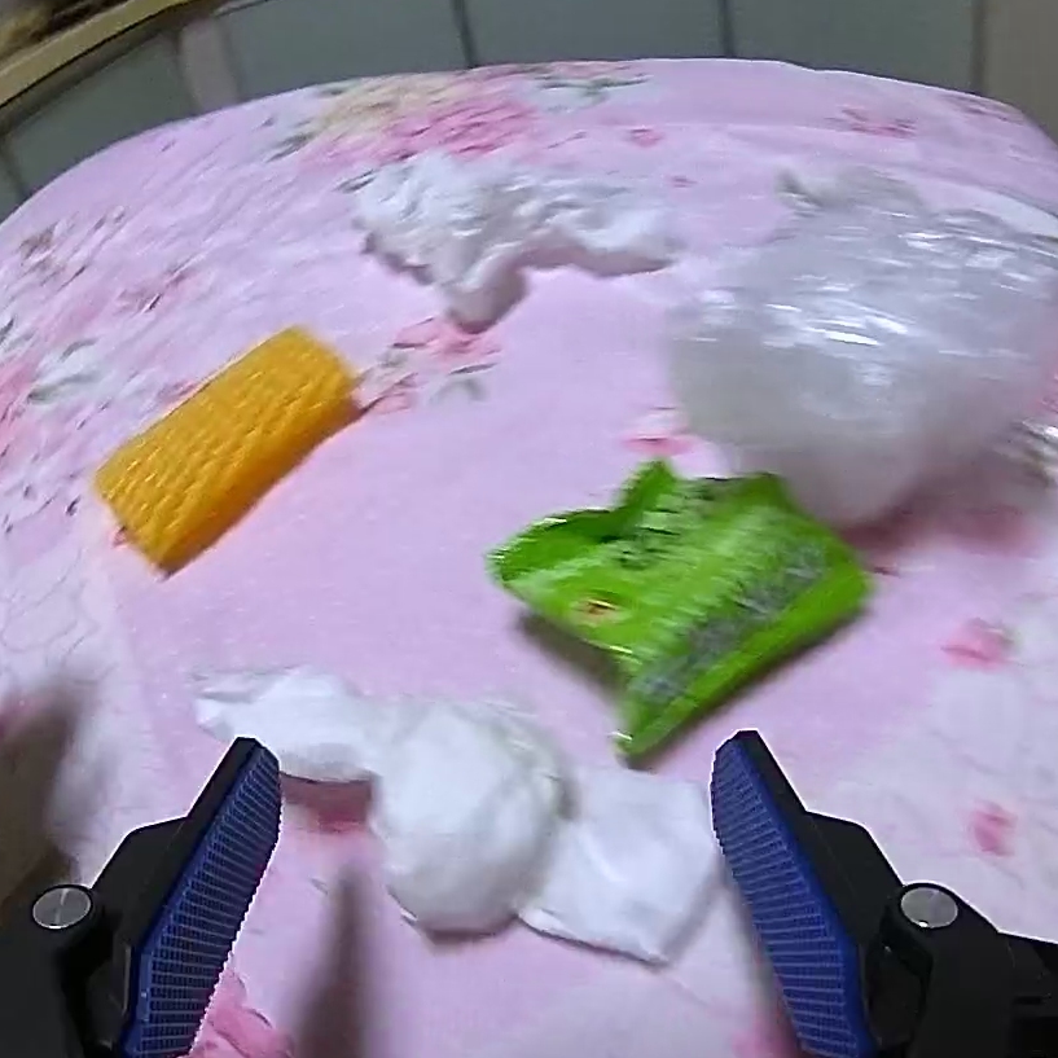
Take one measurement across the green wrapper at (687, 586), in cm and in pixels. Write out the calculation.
Real size ≈ 4.7 cm
Endpoints: (620, 486), (751, 681)
Size in pixels = √((751 - 620)² + (681 - 486)²) = 235 px
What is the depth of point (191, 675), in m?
0.18
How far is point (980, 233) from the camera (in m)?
0.13
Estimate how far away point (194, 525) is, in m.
0.20
